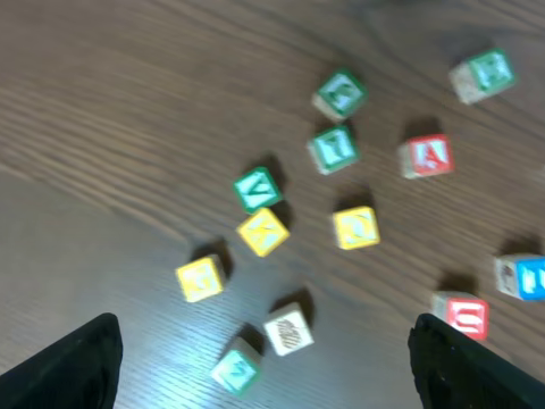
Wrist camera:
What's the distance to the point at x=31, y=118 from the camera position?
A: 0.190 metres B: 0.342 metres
B: 0.342 metres

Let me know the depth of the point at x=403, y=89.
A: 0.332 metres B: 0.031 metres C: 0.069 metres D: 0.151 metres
A: 0.332 metres

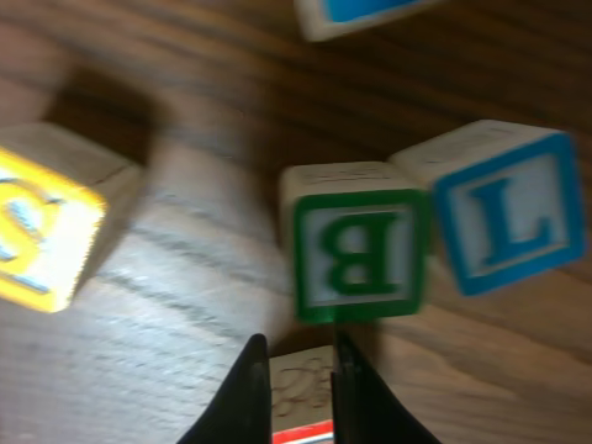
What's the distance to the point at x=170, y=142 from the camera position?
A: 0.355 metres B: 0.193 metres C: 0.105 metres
C: 0.105 metres

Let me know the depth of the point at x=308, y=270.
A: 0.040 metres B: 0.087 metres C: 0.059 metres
B: 0.087 metres

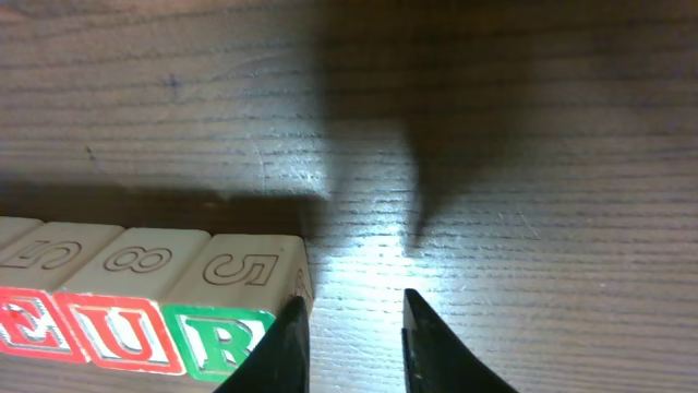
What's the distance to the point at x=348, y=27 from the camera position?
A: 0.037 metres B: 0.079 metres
B: 0.079 metres

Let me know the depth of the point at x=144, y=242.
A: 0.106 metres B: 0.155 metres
A: 0.106 metres

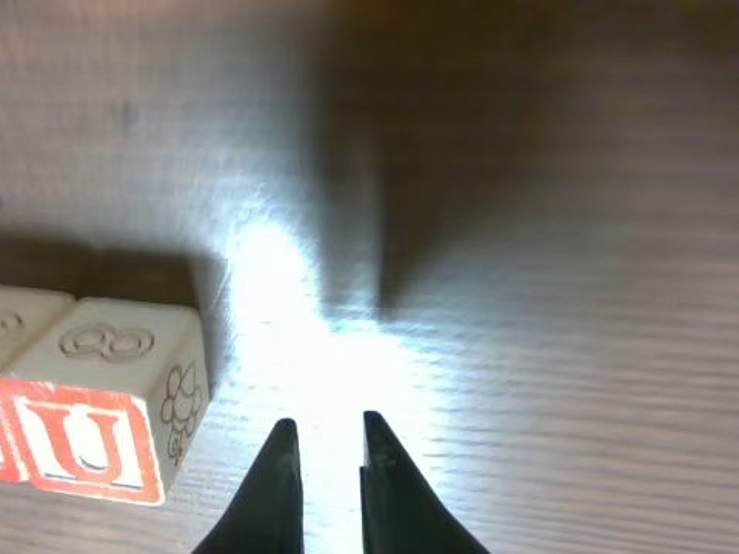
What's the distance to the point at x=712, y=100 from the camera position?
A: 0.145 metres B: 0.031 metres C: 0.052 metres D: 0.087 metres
D: 0.087 metres

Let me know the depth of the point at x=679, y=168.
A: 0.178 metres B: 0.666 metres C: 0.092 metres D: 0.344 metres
C: 0.092 metres

